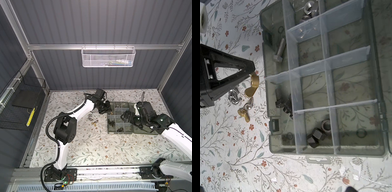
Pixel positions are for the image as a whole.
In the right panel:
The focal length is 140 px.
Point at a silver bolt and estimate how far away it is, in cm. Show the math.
Position in the image: (279, 50)
Endpoints: (277, 61), (282, 37)
Apparent span = √((282 - 277)² + (61 - 37)²) = 25 px
True span ≈ 5.4 cm
Distance from the camera = focal length × true span / apparent span = 140 × 5.4 / 25 = 30.2 cm
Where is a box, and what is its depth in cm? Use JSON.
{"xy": [265, 47], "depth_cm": 31.0}
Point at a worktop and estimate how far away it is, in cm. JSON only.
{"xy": [255, 187], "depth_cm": 37.5}
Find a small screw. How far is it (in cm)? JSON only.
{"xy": [249, 104], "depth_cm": 37.9}
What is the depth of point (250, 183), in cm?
38.3
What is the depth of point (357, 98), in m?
0.254
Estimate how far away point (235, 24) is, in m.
0.424
